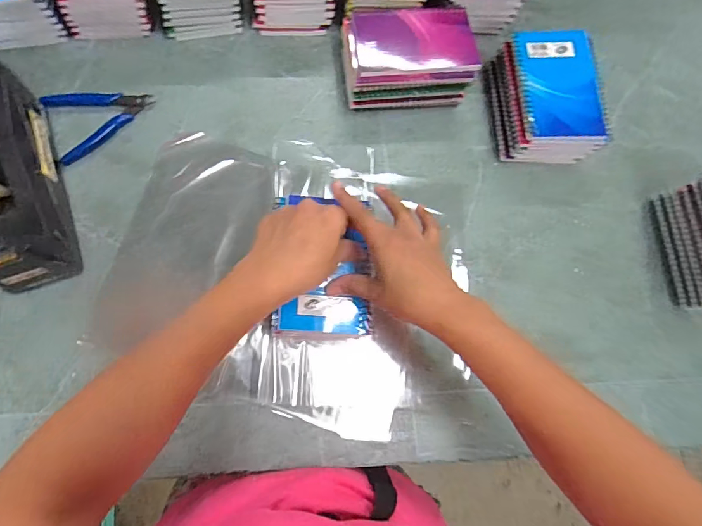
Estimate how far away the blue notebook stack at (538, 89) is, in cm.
49.5
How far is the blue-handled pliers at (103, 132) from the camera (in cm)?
50.2
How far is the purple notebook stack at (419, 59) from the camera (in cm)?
49.7
